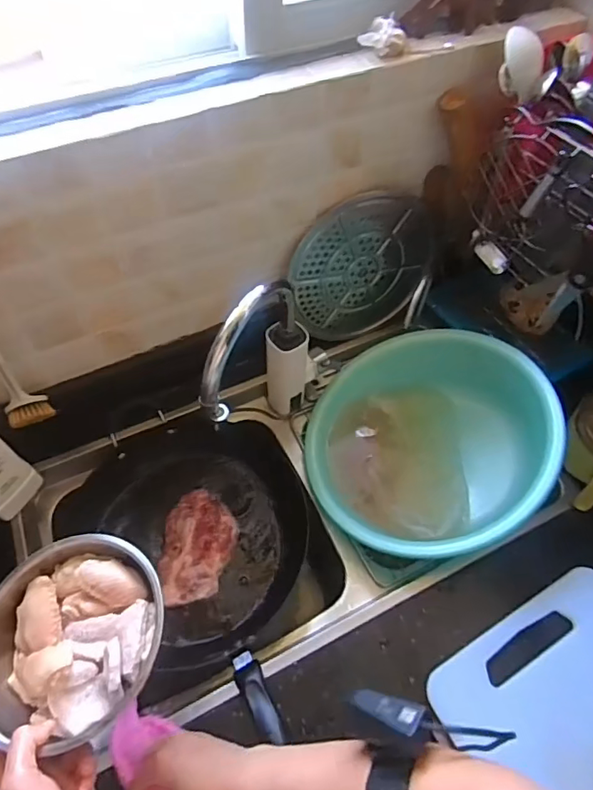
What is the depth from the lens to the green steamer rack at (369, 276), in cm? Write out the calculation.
Opposite edges: (359, 194), (359, 335)
Physical span parallel to the image plane ≈ 24.4 cm
Span in the image = 335 - 194 = 141 px
Focal length ≈ 500 px
Depth = focal length × physical span / span in the image = 500 × 24.4 / 141 = 86.5 cm
